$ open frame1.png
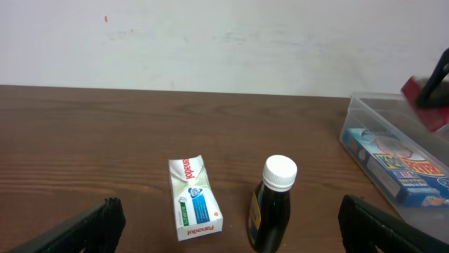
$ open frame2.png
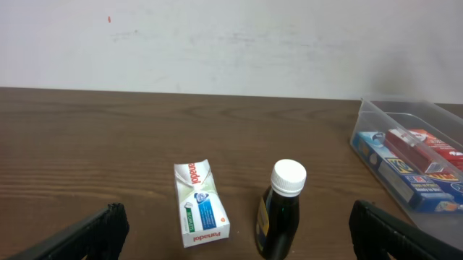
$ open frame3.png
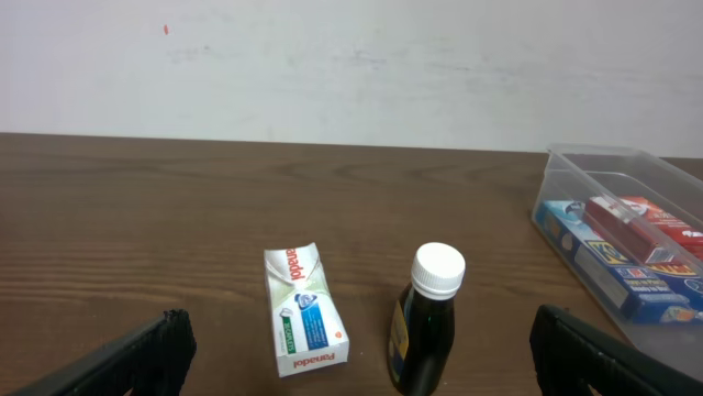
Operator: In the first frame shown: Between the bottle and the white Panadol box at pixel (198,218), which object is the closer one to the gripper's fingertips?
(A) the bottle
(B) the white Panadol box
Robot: A
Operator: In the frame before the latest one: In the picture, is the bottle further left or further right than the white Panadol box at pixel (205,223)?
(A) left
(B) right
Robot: B
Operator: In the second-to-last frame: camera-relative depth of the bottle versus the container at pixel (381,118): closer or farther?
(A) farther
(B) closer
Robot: B
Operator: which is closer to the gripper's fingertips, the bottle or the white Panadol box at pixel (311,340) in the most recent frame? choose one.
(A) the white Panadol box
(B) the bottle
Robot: B
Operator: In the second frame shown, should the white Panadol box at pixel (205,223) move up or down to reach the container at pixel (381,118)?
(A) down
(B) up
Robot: B
